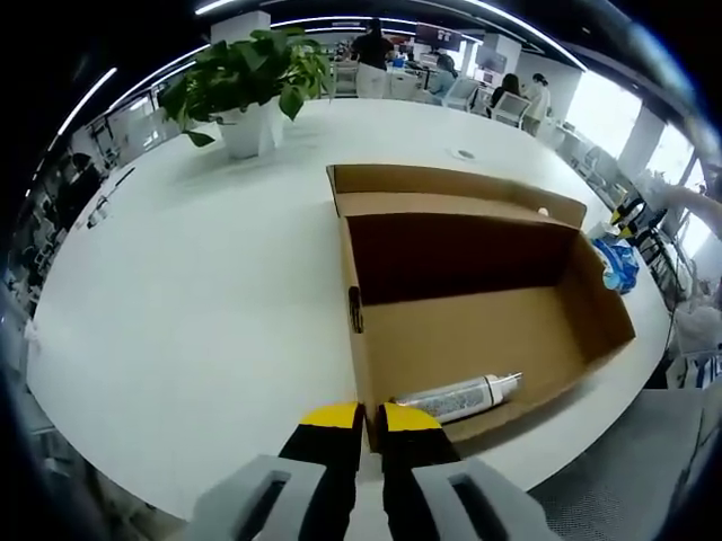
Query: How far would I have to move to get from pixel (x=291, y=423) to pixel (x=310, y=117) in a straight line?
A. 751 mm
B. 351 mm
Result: A
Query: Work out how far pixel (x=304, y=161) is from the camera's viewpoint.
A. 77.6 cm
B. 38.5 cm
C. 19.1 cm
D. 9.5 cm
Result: B
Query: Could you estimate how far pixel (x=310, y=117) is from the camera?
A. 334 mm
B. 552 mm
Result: B
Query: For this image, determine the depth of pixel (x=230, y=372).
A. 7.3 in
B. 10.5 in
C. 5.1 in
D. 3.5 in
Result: A
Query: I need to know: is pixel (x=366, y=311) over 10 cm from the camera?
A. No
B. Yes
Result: B
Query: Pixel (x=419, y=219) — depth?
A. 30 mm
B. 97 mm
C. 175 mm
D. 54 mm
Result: C
